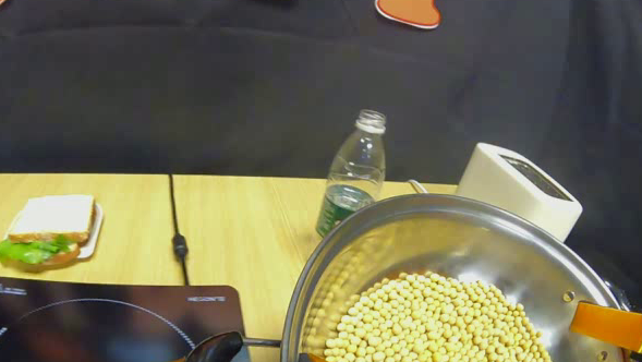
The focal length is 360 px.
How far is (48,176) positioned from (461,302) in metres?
0.64

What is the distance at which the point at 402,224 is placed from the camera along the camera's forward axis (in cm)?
21.9

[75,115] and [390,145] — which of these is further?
[390,145]

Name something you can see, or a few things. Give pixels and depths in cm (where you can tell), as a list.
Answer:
- water bottle (352, 175)
- sandwich plate (47, 229): 30.9 cm
- steel pot (412, 251): 23.0 cm
- black induction cooktop (52, 344): 19.2 cm

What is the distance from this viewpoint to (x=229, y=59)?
1.842ft

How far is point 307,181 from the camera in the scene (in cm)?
63.7

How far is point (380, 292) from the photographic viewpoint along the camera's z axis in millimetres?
211

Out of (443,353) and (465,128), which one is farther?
(465,128)

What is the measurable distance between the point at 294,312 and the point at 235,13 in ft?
1.84

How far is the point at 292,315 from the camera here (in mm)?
127

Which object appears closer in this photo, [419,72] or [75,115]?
[75,115]

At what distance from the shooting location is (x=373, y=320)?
0.19m

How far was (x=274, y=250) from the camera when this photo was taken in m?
0.44

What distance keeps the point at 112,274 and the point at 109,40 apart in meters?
0.44

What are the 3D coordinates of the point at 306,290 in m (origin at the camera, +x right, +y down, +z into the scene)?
(-0.005, 0.053, 0.143)

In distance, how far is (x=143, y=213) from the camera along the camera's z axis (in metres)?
0.45

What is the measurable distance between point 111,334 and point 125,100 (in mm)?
476

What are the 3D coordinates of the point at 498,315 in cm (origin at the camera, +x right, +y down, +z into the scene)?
(13.6, 10.4, 21.3)
